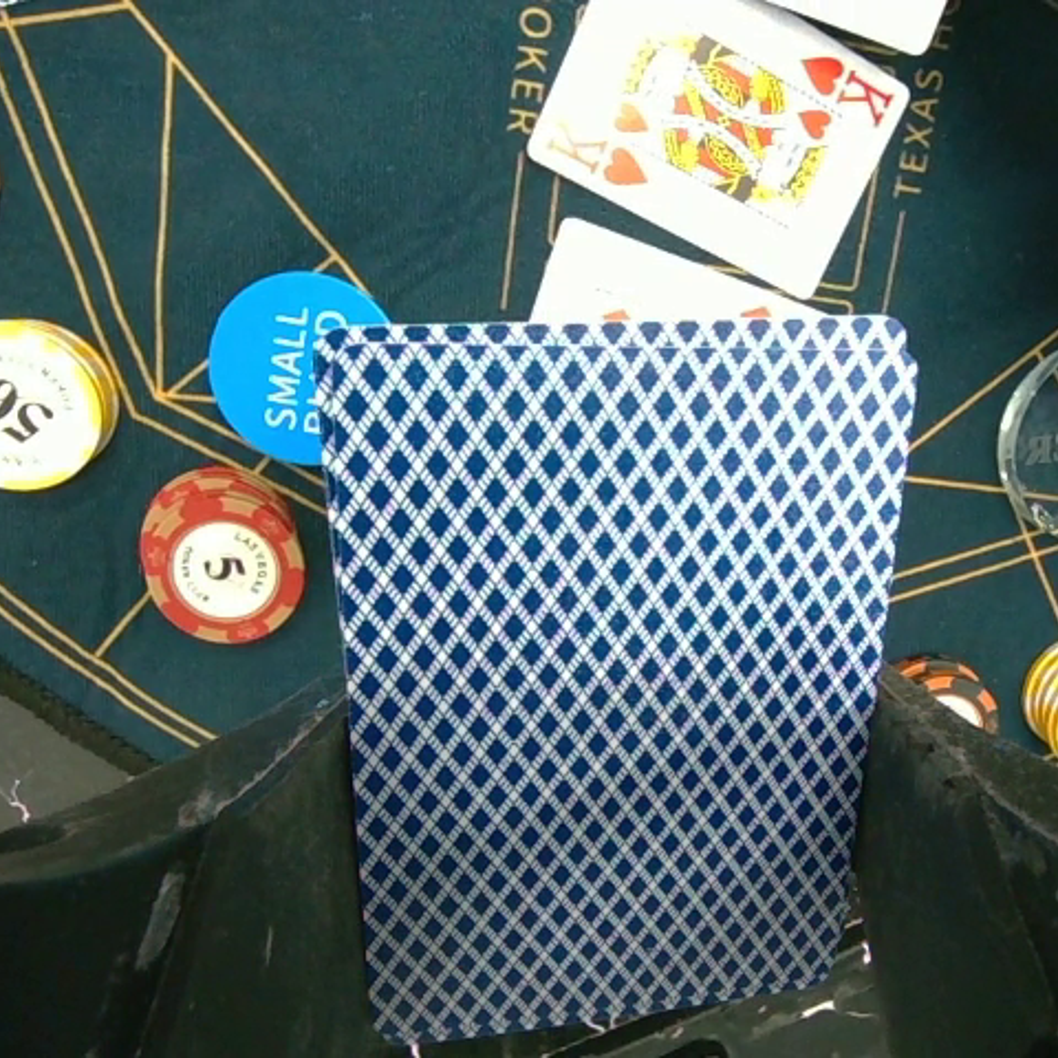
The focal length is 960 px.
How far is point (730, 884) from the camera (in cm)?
12.1
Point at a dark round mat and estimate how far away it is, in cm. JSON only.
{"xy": [384, 133], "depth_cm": 24.0}
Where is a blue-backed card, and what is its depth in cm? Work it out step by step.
Position in the image: (613, 664)
Opposite edges: (348, 688), (880, 654)
Size in pixels = √((880 - 348)² + (688 - 654)²) = 533 px
Physical size ≈ 6.2 cm
Depth = focal length · physical size / size in pixels = 960 · 6.2 / 533 = 11.2 cm
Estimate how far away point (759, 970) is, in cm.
12.8
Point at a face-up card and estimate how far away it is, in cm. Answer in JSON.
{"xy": [649, 281], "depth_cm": 26.0}
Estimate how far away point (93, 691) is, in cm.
26.7
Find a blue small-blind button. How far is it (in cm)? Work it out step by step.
Position in the image: (285, 355)
Opposite edges: (246, 440), (324, 274)
Size in pixels = √((324 - 246)² + (440 - 274)²) = 183 px
Physical size ≈ 4.8 cm
Depth = focal length · physical size / size in pixels = 960 · 4.8 / 183 = 25.2 cm
